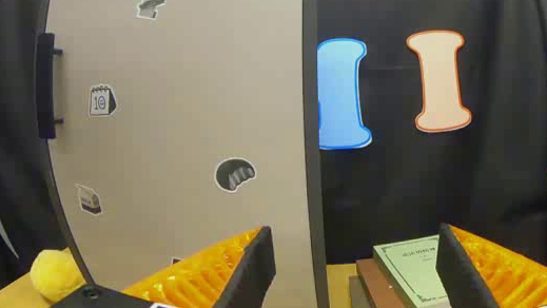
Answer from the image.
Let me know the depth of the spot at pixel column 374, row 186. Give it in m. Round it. 0.68 m
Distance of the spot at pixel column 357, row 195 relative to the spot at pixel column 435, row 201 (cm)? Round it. 17 cm
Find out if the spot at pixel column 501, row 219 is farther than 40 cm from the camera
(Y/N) Y
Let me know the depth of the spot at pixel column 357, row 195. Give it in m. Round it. 0.69 m
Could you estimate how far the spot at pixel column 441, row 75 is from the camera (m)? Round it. 0.59 m
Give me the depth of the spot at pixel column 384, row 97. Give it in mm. 625 mm
